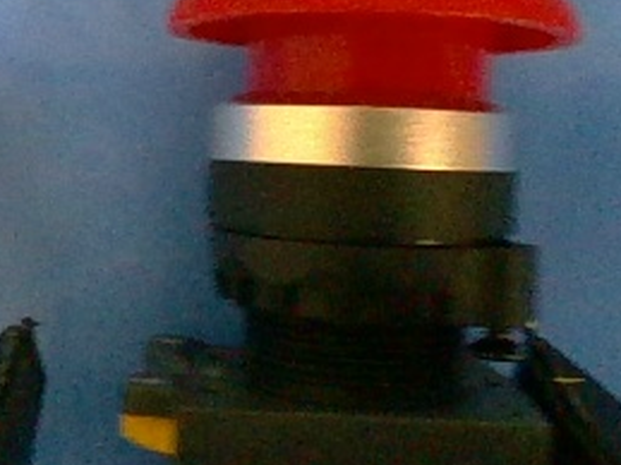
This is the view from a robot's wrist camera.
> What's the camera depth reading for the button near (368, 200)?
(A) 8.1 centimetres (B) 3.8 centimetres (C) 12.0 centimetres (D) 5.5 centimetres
A
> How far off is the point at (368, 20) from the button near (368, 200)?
1.5 centimetres
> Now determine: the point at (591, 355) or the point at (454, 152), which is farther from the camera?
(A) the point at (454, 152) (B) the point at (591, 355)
B
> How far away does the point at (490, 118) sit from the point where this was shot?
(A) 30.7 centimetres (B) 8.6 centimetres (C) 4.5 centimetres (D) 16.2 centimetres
B
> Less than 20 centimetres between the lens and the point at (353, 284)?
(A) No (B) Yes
B
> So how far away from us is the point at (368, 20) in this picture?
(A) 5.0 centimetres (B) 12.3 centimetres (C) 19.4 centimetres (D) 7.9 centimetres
D
